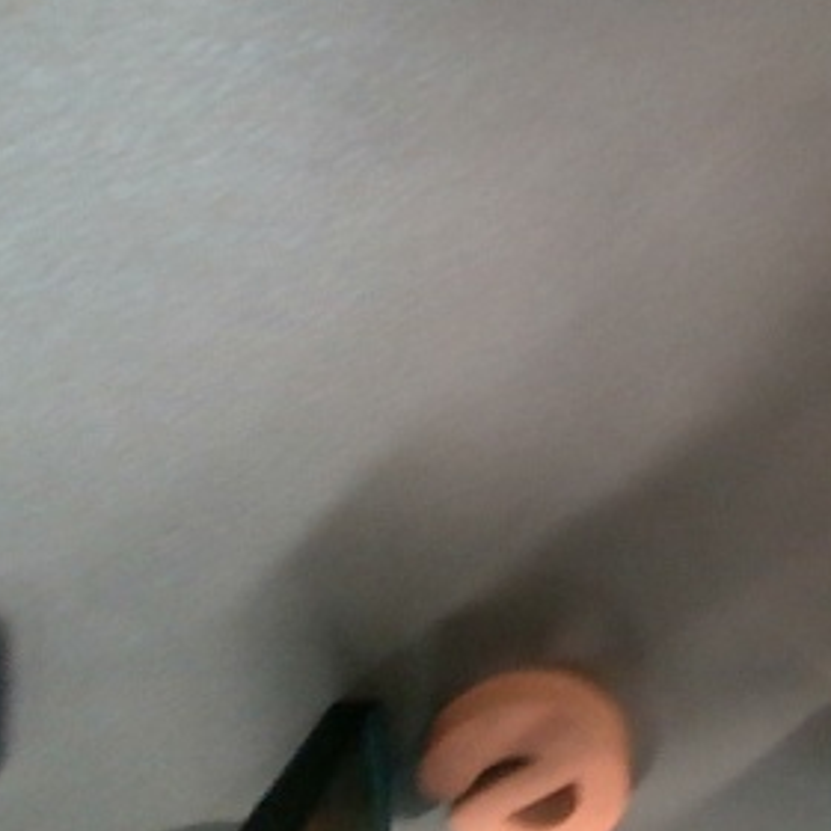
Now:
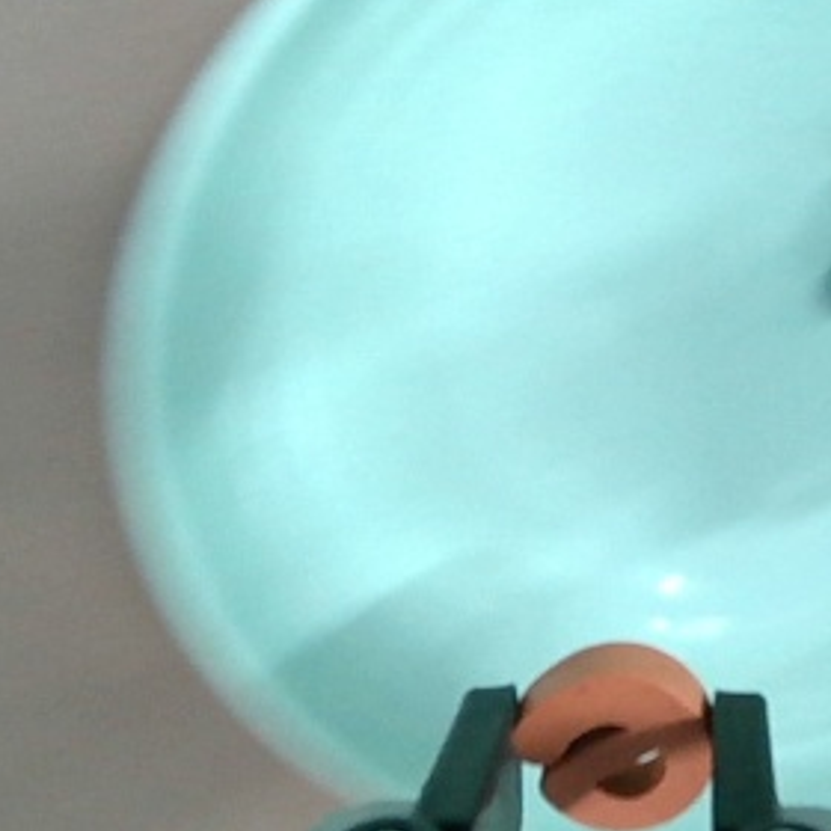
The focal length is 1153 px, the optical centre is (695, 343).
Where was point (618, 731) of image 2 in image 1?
moved
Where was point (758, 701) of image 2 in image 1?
on the gripper
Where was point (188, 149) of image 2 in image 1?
out of view
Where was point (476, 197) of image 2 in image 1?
out of view
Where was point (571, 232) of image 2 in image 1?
out of view
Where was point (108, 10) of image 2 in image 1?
out of view
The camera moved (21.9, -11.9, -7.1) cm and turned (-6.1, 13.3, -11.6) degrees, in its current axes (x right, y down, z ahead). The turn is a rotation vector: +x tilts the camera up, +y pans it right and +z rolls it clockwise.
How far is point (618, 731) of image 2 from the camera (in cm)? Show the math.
In image 1: it moved, so can't triangulate
Estimated depth: about 14.6 cm
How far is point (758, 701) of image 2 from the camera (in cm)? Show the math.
In image 1: it moves with the camera, so can't triangulate
Estimated depth: about 15.2 cm
